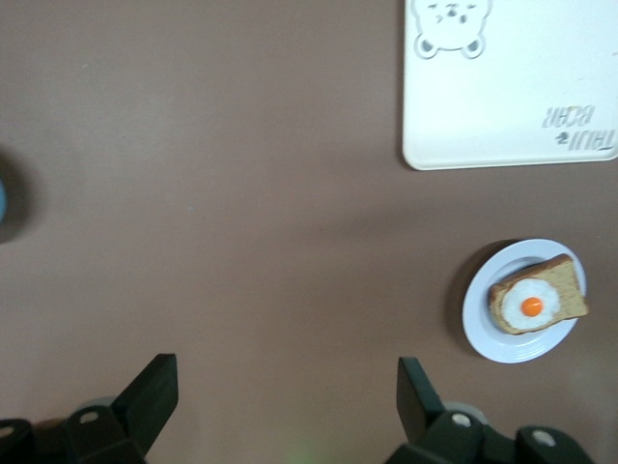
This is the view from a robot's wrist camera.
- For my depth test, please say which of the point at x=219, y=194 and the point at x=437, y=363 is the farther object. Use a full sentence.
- Of the point at x=219, y=194 and the point at x=437, y=363, the one farther from the camera is the point at x=437, y=363.
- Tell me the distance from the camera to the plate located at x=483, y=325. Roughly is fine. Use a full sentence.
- Along the camera's viewing axis, the plate located at x=483, y=325 is 624 mm out.
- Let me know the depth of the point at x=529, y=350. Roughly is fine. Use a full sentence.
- The camera's distance to the point at x=529, y=350 comes out to 641 mm.
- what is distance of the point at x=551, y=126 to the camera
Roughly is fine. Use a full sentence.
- Looking through the camera, the point at x=551, y=126 is about 576 mm away.
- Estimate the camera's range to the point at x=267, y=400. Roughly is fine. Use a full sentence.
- The camera's distance to the point at x=267, y=400 comes out to 622 mm.
